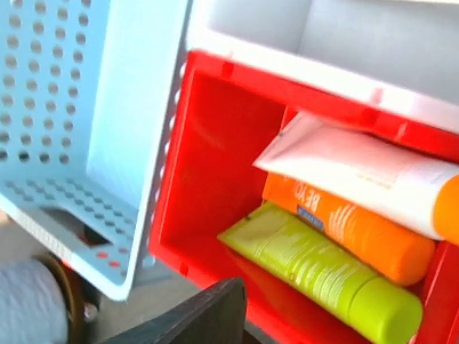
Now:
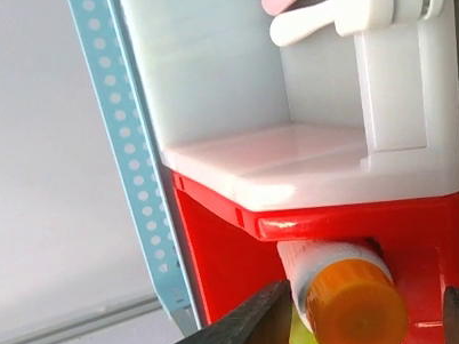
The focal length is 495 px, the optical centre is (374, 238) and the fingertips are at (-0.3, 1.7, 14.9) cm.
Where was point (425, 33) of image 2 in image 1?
out of view
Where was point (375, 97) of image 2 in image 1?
out of view
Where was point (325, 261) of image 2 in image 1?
[450, 171]
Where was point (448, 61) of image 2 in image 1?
out of view
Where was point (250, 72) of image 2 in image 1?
out of view
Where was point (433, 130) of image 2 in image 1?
out of view
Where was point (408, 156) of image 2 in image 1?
out of view
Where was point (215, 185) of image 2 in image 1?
[326, 84]
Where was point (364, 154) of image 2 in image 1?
out of view
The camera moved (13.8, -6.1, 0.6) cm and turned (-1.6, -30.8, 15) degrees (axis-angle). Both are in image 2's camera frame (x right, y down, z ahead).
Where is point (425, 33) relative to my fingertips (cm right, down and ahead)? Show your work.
Same point in image 1: out of view, so can't triangulate
Depth by eye ≈ 13.7 cm
Right of the camera = (x - centre x) × depth / focal length = (425 - 374) × 13.7 / 495 = 1.4 cm
Down from the camera = (y - centre y) × depth / focal length = (33 - 238) × 13.7 / 495 = -5.7 cm
Offset = (right, down, depth) - fingertips = (1.4, -5.7, 13.7) - (-0.3, 1.7, 14.9) = (1.7, -7.4, -1.2) cm
Is that point where the fingertips would close? no
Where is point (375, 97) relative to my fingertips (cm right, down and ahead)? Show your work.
Same point in image 1: out of view, so can't triangulate
Depth by eye ≈ 14.6 cm
Right of the camera = (x - centre x) × depth / focal length = (375 - 374) × 14.6 / 495 = 0.0 cm
Down from the camera = (y - centre y) × depth / focal length = (97 - 238) × 14.6 / 495 = -4.2 cm
Offset = (right, down, depth) - fingertips = (0.0, -4.2, 14.6) - (-0.3, 1.7, 14.9) = (0.3, -5.9, -0.3) cm
Is that point where the fingertips would close? no
